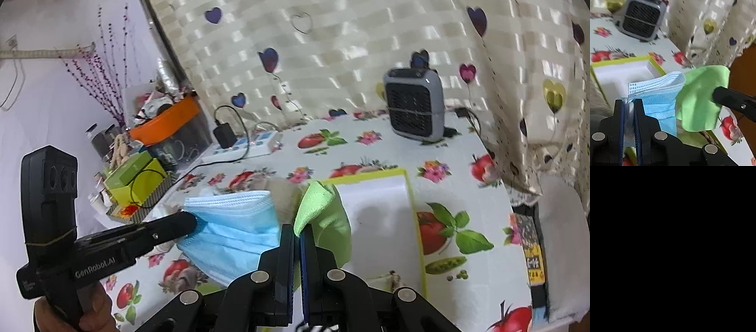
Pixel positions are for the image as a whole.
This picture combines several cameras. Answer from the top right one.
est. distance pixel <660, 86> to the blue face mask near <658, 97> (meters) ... 0.01
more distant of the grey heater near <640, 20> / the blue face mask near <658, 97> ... grey heater
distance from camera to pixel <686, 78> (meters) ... 0.21
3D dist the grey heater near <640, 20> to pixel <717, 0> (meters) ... 0.39
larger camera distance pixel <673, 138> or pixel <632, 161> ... pixel <632, 161>
